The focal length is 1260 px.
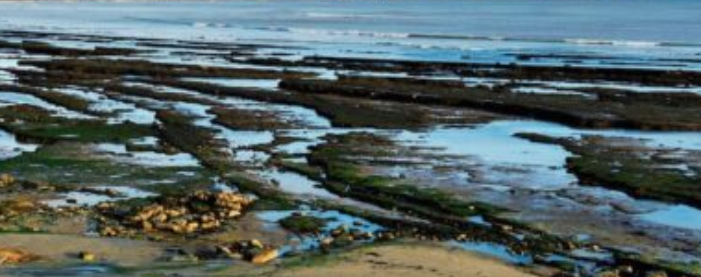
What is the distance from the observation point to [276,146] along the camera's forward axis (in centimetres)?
2363

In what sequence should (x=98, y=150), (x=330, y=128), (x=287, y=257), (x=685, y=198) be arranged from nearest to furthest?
(x=287, y=257), (x=685, y=198), (x=98, y=150), (x=330, y=128)

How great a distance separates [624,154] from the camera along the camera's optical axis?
2282 centimetres

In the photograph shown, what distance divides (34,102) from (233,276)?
20760 mm

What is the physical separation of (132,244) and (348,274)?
2801 mm

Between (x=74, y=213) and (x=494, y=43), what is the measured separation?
55.2 meters

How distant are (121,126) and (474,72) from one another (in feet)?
63.7

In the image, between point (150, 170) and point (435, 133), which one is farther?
point (435, 133)

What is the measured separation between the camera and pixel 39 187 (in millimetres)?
18134

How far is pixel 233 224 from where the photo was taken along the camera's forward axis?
1557cm

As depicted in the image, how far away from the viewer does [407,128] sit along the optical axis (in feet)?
88.4

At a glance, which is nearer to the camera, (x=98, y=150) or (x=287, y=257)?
(x=287, y=257)

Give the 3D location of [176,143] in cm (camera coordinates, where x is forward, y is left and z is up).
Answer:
(2381, 329, -9)

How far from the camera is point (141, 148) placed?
23050 mm

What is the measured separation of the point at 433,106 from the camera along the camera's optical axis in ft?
106

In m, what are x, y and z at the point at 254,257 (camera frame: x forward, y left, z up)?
(13.35, 1.02, -1.26)

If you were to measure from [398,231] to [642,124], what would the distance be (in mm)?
13580

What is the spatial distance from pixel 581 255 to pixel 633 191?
483 cm

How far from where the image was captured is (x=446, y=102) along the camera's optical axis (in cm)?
3280

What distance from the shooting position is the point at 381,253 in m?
13.8

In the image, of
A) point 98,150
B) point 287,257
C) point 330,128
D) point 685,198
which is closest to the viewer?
point 287,257

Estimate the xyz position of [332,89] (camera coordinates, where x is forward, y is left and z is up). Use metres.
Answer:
(35.96, 0.53, 1.39)
